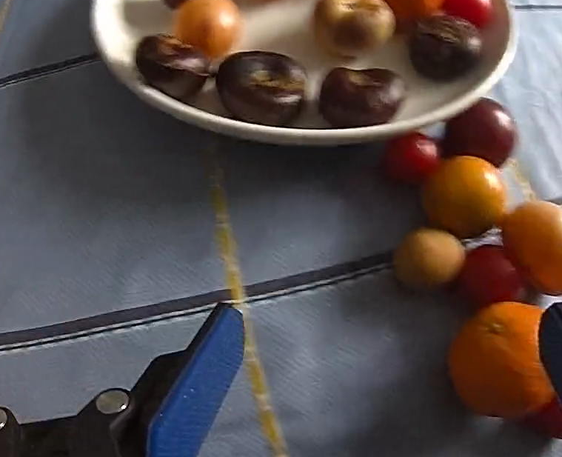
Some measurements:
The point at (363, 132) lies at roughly 18 cm from the camera.
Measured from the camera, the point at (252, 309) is 19 cm away.
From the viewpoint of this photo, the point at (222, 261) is 20 cm away.
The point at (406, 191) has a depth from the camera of 22 cm.
